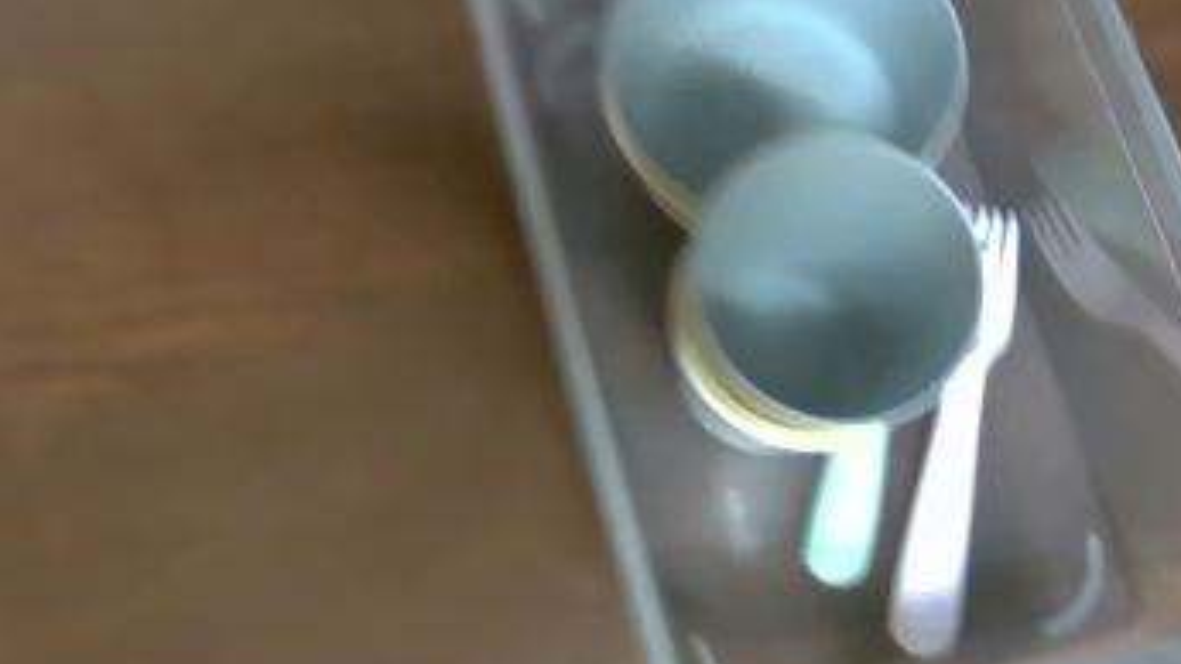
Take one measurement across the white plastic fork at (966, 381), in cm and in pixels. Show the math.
Real size ≈ 16.5 cm
Edges: (918, 655), (997, 211)
Size in pixels = √((997 - 918)² + (655 - 211)²) = 451 px
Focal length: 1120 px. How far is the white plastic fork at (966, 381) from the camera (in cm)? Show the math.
Distance = focal length · real size / size in pixels = 1120 · 16.5 / 451 = 41.0 cm
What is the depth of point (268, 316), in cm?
42.6
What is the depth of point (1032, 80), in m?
0.373
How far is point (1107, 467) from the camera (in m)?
0.397
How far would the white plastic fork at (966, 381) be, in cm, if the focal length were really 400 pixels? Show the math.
Distance = focal length · real size / size in pixels = 400 · 16.5 / 451 = 14.6 cm
